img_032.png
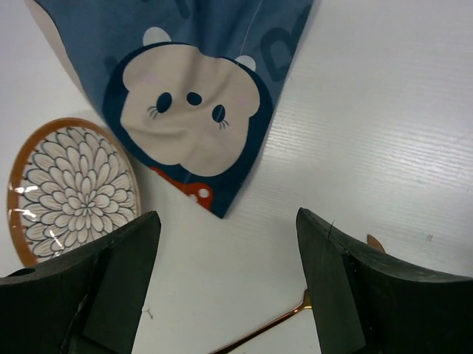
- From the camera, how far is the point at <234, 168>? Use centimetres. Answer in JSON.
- {"result_cm": 28.1}
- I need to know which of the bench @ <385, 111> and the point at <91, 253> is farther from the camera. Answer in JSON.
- {"result": "bench @ <385, 111>"}
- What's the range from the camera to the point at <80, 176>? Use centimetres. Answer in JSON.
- {"result_cm": 35.2}
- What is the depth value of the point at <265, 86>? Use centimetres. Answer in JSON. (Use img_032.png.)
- {"result_cm": 26.9}
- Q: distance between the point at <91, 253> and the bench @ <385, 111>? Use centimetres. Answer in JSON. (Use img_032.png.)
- {"result_cm": 23.3}
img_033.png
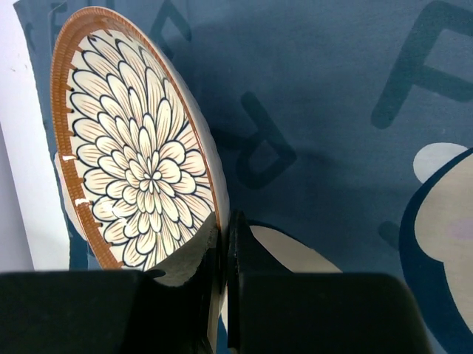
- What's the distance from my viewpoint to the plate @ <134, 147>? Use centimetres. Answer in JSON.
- {"result_cm": 21.4}
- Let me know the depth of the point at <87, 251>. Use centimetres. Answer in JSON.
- {"result_cm": 43.3}
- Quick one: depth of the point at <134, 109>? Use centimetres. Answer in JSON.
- {"result_cm": 19.7}
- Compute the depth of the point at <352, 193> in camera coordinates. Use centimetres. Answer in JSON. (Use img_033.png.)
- {"result_cm": 16.2}
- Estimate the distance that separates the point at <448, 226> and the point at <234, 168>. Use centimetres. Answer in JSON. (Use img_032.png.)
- {"result_cm": 18.2}
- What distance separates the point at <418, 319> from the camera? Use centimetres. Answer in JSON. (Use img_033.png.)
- {"result_cm": 3.2}
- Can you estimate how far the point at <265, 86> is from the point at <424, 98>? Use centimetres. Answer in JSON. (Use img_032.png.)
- {"result_cm": 13.0}
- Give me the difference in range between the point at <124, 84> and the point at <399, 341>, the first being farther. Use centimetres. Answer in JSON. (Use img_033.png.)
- {"result_cm": 16.3}
